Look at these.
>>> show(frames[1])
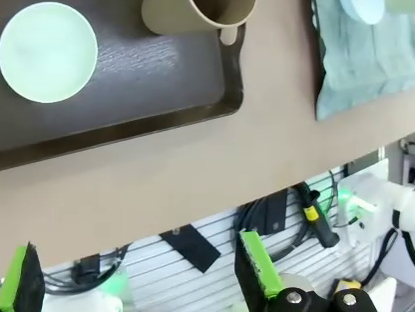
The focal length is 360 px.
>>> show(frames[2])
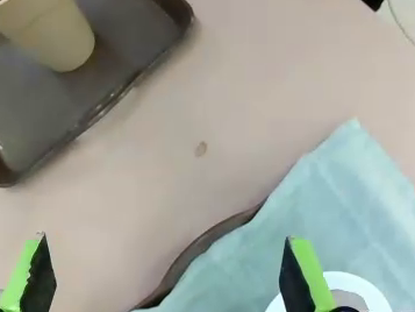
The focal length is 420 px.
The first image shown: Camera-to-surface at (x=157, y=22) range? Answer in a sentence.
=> From where the picture was taken, the surface at (x=157, y=22) is about 42.8cm away.
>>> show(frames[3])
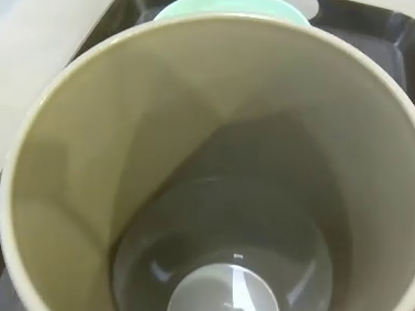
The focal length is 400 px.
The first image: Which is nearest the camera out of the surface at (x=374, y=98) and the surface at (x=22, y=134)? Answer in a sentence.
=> Between the surface at (x=22, y=134) and the surface at (x=374, y=98), the nearer to the camera turns out to be the surface at (x=22, y=134).
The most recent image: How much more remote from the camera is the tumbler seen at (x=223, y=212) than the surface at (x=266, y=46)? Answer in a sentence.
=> Behind the surface at (x=266, y=46), at a greater camera distance, sits the tumbler seen at (x=223, y=212), by 4.8cm.
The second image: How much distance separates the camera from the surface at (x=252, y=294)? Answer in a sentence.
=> The camera is separated from the surface at (x=252, y=294) by 36.8cm.
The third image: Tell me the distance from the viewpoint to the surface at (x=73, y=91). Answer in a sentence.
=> The camera is separated from the surface at (x=73, y=91) by 8.6cm.
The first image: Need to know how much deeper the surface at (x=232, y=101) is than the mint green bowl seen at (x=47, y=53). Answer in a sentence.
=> The surface at (x=232, y=101) sits deeper in the scene than the mint green bowl seen at (x=47, y=53), by 13.9cm.
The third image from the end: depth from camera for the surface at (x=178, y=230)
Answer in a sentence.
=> The surface at (x=178, y=230) lies at roughly 71.0cm from the camera.
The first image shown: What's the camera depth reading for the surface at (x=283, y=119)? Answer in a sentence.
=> The scene depth at the surface at (x=283, y=119) is 61.7cm.
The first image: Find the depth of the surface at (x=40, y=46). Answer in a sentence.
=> The camera sees the surface at (x=40, y=46) at a depth of 39.2cm.
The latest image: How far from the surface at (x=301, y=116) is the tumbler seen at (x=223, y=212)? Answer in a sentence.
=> As the crow flies, the tumbler seen at (x=223, y=212) to the surface at (x=301, y=116) is 5.3cm.
